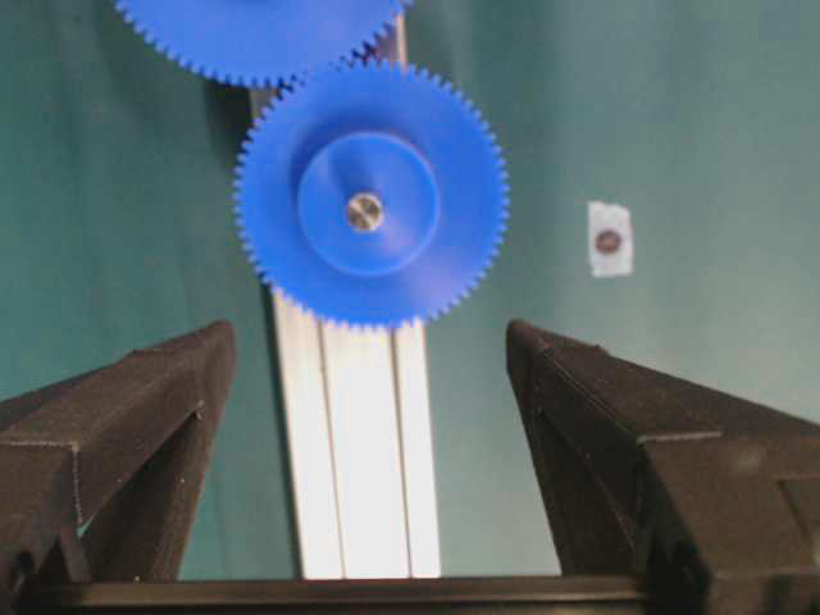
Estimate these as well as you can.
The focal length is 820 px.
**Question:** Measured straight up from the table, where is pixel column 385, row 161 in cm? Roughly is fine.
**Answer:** ~6 centimetres

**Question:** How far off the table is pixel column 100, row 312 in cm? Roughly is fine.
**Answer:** ~0 centimetres

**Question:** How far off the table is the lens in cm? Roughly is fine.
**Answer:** ~35 centimetres

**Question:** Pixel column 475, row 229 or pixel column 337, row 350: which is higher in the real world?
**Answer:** pixel column 475, row 229

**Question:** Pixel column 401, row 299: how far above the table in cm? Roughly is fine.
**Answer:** ~5 centimetres

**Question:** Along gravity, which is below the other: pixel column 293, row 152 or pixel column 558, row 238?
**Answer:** pixel column 558, row 238

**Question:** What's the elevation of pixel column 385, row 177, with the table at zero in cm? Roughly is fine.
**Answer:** ~6 centimetres

